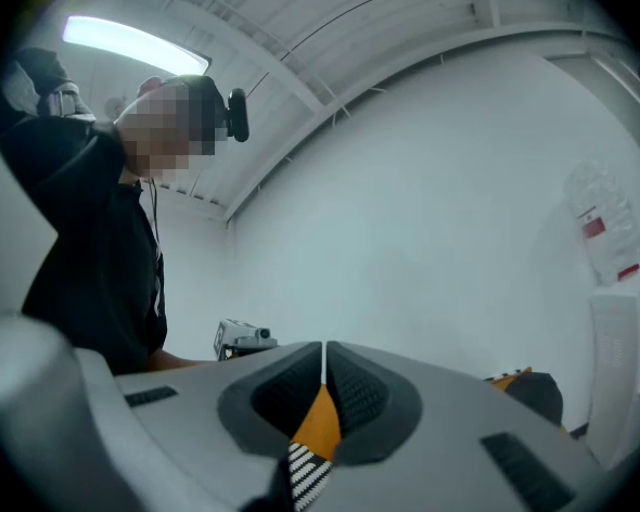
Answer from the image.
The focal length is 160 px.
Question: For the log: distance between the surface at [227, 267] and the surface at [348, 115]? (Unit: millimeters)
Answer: 2085 mm

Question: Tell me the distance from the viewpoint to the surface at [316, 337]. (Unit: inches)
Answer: 38.3 in

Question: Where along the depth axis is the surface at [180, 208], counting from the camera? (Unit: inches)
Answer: 62.4 in

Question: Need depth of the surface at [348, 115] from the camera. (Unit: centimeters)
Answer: 110.2 cm

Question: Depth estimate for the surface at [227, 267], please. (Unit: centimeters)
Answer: 191.3 cm

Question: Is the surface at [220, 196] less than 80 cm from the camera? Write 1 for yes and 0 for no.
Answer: 0

